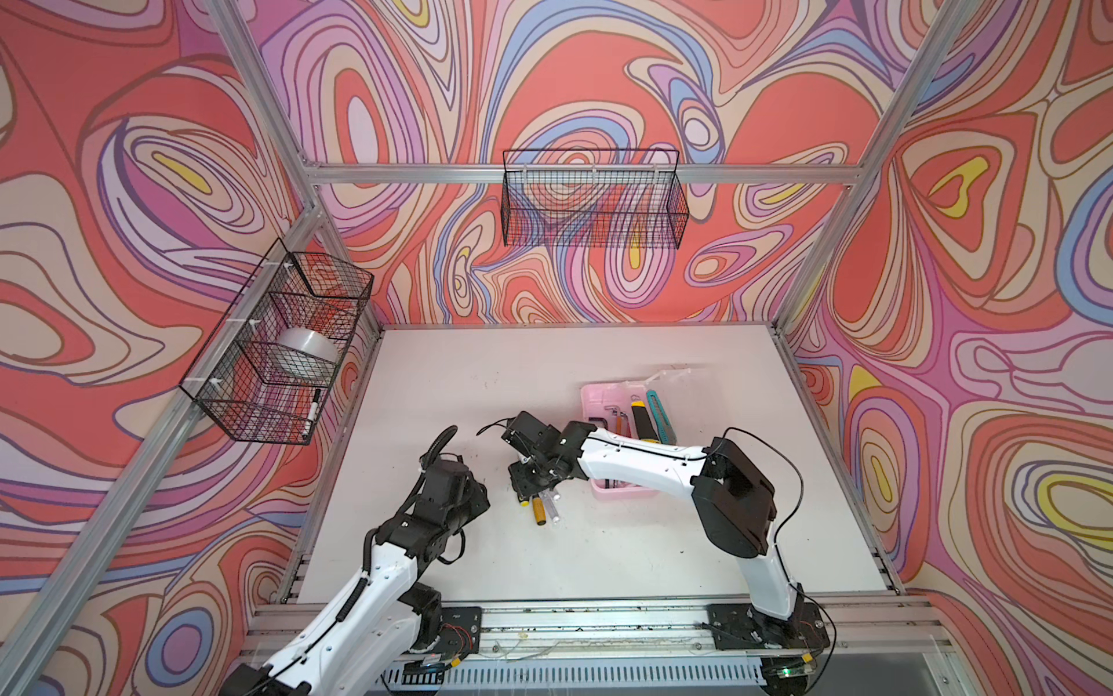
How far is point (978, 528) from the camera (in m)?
0.678
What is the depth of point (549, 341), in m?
1.276
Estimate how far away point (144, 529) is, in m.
0.570
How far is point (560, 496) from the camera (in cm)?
90.3
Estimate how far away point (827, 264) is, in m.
1.084
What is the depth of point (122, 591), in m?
0.536
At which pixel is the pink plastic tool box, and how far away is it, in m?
(615, 407), 1.030 m
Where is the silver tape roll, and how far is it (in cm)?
(306, 346), 74.5 cm
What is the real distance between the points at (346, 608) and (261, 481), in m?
0.456
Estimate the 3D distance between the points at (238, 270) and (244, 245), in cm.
5.0
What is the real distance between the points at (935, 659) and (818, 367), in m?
0.630
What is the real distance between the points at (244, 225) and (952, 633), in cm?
143.9
